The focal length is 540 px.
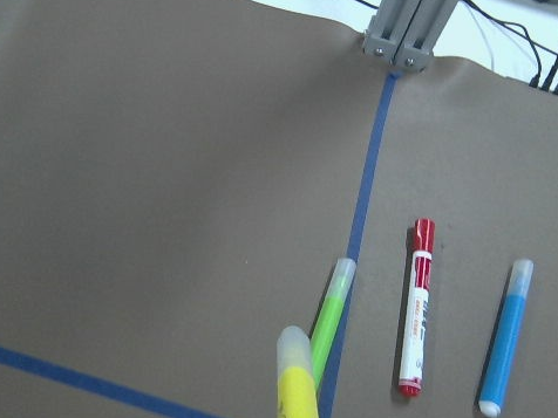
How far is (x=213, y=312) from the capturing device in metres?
0.404

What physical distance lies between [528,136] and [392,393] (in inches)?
11.82

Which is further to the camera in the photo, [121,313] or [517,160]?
[517,160]

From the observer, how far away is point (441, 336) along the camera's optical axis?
42.5 centimetres

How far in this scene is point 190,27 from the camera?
0.539m

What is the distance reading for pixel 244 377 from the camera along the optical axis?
15.13 inches

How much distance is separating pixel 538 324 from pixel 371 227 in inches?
6.09

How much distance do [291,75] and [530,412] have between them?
13.93 inches

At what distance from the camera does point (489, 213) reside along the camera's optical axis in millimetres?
489

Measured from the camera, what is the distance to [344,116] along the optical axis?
516 millimetres

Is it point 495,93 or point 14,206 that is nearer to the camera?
point 14,206

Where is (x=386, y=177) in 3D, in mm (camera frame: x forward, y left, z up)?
(490, -96, 28)

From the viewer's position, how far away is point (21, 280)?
1.284 ft

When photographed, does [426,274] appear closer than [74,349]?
No

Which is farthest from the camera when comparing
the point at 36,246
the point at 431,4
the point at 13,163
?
the point at 431,4

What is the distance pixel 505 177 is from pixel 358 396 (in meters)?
0.256

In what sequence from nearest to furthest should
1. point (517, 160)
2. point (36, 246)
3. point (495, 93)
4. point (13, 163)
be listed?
point (36, 246), point (13, 163), point (517, 160), point (495, 93)

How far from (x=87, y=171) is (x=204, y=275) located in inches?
5.19

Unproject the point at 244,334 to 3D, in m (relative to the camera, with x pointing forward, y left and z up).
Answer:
(0.399, 0.026, -0.093)

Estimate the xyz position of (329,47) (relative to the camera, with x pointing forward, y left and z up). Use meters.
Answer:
(0.554, -0.051, 0.163)

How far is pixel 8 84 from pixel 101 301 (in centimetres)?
22.0

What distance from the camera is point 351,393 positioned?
1.285ft

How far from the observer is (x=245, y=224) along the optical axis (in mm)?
444
